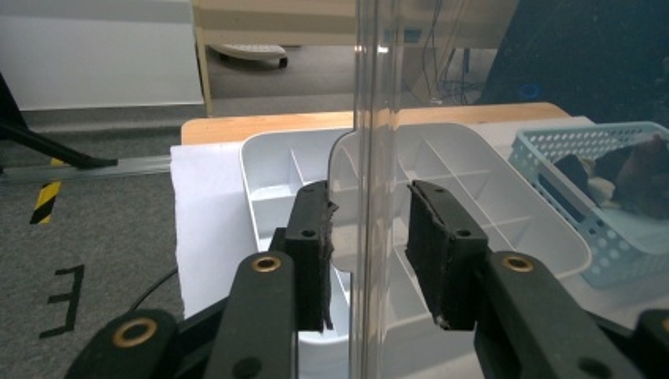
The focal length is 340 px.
(1) Please report the distance between the lens and the point at <205, 116>.
Solution: Approx. 1.537 meters
(2) farther from camera: the point at <183, 71> or the point at <73, 231>?
Solution: The point at <183, 71>
(3) The point at <341, 346> and the point at <488, 266>: which of them is farther from the lens?
Solution: The point at <341, 346>
(4) Say the depth of the point at <139, 272>.
Solution: Approx. 0.986 meters
(5) The point at <38, 139> — depth?
Solution: Approx. 1.107 meters
(6) Estimate, in the real 3D scene, the distance from the point at <73, 231> to the point at <488, 266>.
Solution: Approx. 1.290 meters
